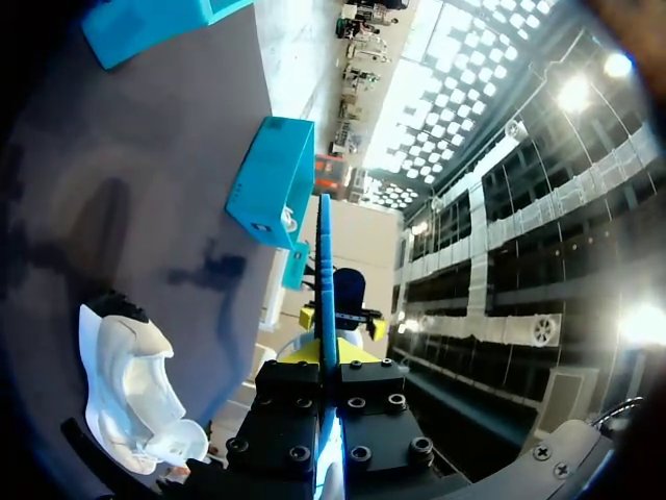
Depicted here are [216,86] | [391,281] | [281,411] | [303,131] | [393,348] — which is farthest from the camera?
[393,348]

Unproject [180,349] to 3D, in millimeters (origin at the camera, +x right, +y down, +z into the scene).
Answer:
(-313, 196, 349)

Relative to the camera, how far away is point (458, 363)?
412.0cm

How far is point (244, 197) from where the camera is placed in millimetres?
466

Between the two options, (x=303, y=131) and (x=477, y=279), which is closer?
(x=303, y=131)

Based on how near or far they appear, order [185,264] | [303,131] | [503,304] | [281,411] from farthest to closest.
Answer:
[503,304] > [303,131] > [185,264] > [281,411]

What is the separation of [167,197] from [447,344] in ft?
19.57

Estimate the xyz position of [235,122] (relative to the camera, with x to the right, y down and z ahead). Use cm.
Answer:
(-20.4, -28.3, 37.6)

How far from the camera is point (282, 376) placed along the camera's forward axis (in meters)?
0.07

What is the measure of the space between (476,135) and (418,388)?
25.057ft

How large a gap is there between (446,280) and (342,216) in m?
4.46

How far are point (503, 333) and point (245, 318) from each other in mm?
4705

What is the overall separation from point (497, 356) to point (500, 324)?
2.229 feet

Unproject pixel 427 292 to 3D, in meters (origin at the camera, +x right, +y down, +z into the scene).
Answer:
(3.012, 1.159, 6.388)

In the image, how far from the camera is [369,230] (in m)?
2.74

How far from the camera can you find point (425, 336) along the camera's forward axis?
5741 millimetres

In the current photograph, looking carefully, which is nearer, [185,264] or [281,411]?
[281,411]

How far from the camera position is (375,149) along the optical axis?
22.116 feet

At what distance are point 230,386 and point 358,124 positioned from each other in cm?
729.7

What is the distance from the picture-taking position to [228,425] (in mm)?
1761

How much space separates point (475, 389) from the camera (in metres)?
3.31

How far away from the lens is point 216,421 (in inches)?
69.33

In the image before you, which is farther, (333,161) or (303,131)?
(333,161)
